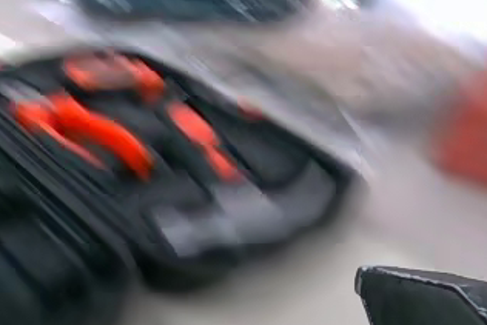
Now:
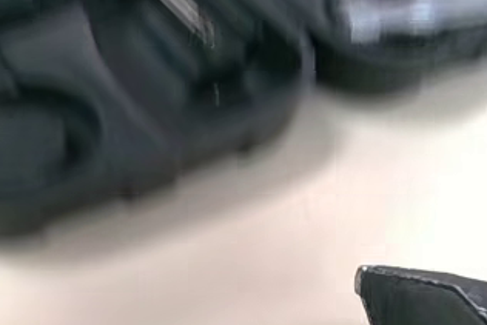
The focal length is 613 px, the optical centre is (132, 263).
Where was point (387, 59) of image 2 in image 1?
[196, 261]
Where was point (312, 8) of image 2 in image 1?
[136, 226]
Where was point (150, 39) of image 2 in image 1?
[3, 257]
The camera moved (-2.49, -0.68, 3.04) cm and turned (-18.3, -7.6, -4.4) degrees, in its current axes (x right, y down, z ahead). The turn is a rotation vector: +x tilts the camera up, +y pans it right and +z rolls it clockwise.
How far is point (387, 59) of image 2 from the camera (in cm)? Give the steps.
In image 1: (196, 261)
Lens distortion: small
Corrected for the turn = (196, 261) rotated by (18.3, 7.6, 4.4) degrees = (294, 64)
Parallax in x = 294 - 387 = -93 px
Pixels from centre = 294 - 132 = 162 px
Depth = (focal length × move right - pixels from centre × move ahead) / parallax = (613 × (-2.49) - 162 × 3.04) / (-93) = (-1526.37 - 492.48) / (-93) = -2018.85 / (-93) = 21.7 cm
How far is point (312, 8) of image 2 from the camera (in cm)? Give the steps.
In image 1: (136, 226)
Lens distortion: small
Corrected for the turn = (136, 226) rotated by (18.3, 7.6, 4.4) degrees = (233, 21)
Parallax in x = 233 - 312 = -79 px
Pixels from centre = 233 - 132 = 101 px
Depth = (focal length × move right - pixels from centre × move ahead) / parallax = (613 × (-2.49) - 101 × 3.04) / (-79) = (-1526.37 - 307.04) / (-79) = -1833.41 / (-79) = 23.2 cm
